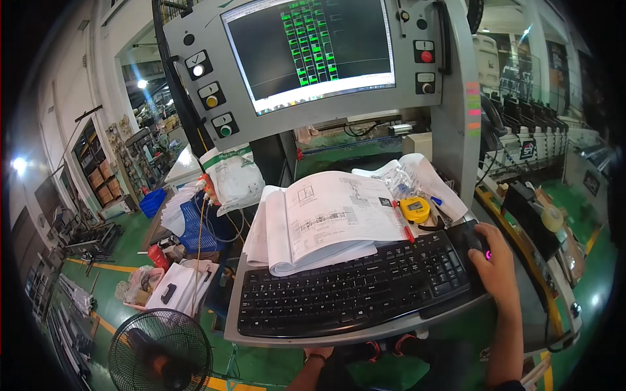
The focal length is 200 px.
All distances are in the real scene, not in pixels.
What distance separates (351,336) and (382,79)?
535 millimetres

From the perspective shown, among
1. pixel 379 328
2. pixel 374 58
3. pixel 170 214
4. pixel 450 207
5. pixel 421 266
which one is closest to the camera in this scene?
pixel 379 328

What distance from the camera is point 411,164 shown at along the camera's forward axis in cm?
56.0

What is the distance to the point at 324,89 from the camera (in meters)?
0.41

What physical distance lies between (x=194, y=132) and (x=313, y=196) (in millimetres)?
629

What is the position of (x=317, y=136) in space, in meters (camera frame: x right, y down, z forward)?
(-0.015, -1.223, 3.923)

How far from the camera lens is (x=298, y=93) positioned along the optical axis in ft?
1.36

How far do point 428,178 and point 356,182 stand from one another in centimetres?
21.2

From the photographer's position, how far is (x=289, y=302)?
32.6cm

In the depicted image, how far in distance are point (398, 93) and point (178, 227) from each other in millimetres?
1105

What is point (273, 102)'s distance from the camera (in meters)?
0.42

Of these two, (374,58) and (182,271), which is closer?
(374,58)

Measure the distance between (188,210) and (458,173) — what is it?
1081 millimetres

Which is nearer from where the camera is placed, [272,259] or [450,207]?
[272,259]

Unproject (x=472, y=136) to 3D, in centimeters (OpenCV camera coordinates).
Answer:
(38.2, -15.0, 37.3)

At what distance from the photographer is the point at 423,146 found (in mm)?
1276

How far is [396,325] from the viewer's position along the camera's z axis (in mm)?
263

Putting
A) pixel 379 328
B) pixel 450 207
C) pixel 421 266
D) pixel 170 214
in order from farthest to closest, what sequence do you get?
1. pixel 170 214
2. pixel 450 207
3. pixel 421 266
4. pixel 379 328

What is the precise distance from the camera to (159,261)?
82.3 centimetres

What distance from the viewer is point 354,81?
0.40m

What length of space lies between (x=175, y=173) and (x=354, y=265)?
2044 millimetres

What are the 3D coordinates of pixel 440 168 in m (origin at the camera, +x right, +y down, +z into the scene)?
(0.372, -0.087, 0.529)
